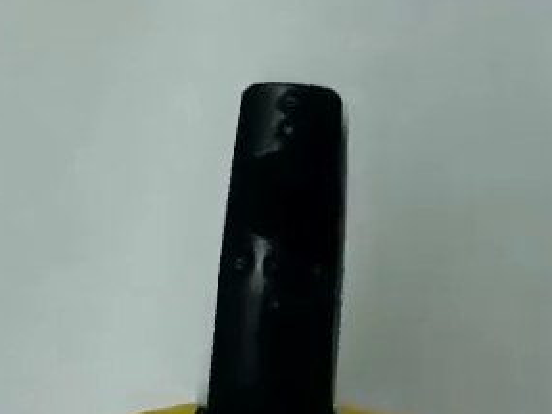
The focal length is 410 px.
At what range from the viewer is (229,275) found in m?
0.12

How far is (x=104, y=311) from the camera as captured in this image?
140mm

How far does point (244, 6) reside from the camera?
0.594 feet

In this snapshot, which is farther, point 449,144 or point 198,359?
point 449,144

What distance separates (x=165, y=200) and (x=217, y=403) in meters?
0.08

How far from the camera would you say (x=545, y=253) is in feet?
0.47

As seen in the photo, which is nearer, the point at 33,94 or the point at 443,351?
the point at 443,351

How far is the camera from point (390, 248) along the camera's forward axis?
146 millimetres

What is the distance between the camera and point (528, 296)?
138 mm

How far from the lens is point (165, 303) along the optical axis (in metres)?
0.14

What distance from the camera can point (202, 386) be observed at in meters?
0.13

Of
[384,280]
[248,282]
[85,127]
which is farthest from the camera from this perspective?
[85,127]

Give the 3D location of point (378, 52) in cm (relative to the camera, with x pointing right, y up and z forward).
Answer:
(4.7, 7.0, 17.2)

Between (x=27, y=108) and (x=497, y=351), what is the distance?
23.4cm

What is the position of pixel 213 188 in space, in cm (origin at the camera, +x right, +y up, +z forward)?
(-2.4, 0.7, 15.3)

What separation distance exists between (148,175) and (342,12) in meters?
0.12

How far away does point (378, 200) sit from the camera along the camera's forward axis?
0.495ft

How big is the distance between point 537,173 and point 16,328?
0.23 m

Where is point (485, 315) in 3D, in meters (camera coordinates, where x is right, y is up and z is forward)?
(0.081, -0.042, 0.137)

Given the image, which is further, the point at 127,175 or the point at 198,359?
the point at 127,175

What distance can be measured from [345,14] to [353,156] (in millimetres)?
77

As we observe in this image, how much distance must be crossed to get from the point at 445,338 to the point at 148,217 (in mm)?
121

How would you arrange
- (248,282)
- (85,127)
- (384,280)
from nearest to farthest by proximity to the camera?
(248,282), (384,280), (85,127)
